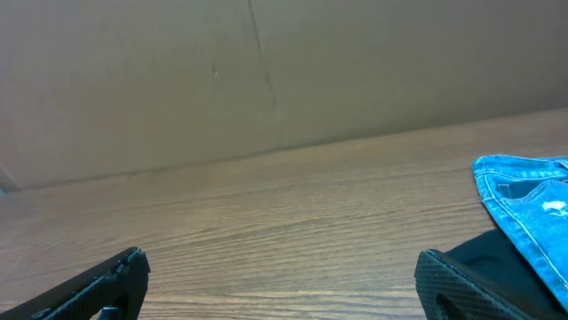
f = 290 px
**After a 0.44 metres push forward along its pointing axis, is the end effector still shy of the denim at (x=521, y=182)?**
no

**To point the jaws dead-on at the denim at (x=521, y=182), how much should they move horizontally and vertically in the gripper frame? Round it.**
right 0.30 metres and down 0.11 metres

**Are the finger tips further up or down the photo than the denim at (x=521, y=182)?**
down

